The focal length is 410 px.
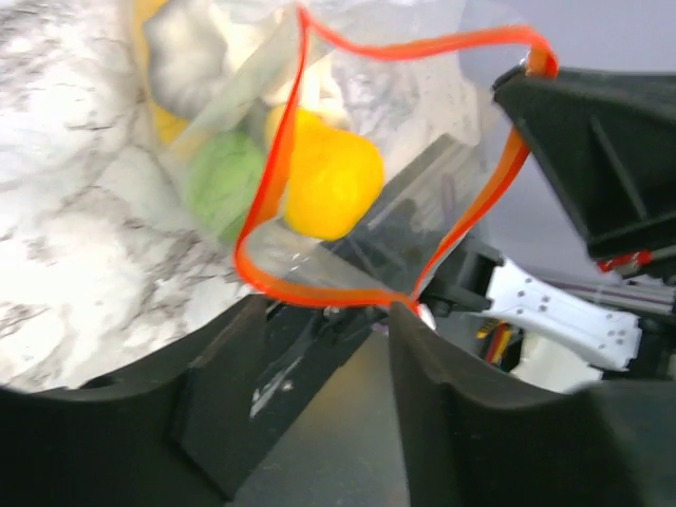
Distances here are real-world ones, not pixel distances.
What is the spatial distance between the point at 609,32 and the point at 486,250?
1.055 feet

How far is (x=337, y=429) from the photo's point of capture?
0.518 m

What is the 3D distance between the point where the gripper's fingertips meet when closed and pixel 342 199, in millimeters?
109

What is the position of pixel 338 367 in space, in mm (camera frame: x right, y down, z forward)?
(-3, 131, 501)

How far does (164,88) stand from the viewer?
25.8cm

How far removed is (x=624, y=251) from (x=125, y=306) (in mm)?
315

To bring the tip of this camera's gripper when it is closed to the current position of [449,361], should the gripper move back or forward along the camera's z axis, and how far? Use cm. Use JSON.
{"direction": "back", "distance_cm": 6.1}

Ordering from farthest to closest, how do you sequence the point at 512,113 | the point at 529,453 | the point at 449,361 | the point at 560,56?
the point at 560,56
the point at 512,113
the point at 449,361
the point at 529,453

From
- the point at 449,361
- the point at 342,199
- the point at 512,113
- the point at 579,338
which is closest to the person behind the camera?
the point at 449,361

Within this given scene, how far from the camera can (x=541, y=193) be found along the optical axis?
2.179ft

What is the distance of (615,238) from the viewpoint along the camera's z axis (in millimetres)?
175

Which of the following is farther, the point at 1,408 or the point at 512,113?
the point at 512,113

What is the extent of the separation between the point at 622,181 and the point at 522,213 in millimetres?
575

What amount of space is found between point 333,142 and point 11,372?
9.91 inches

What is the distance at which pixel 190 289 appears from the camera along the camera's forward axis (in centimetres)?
34.6

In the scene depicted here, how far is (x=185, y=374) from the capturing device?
80mm

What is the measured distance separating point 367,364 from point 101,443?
1.696ft

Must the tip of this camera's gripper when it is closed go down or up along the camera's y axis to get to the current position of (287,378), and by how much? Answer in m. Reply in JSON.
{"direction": "down", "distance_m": 0.109}

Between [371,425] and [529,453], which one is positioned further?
[371,425]

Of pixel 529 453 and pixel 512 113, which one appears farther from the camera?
pixel 512 113

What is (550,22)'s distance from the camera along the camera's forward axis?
515 mm

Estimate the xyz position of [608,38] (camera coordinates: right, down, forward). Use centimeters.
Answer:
(32.2, -26.4, 49.1)

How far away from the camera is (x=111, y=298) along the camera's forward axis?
11.84 inches

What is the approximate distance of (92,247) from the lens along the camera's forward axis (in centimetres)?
28.6

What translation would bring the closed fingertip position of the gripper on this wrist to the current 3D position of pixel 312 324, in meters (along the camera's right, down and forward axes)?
(-0.025, 0.054, 0.308)

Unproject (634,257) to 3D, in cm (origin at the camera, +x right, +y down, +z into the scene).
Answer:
(12.3, -0.1, 17.1)
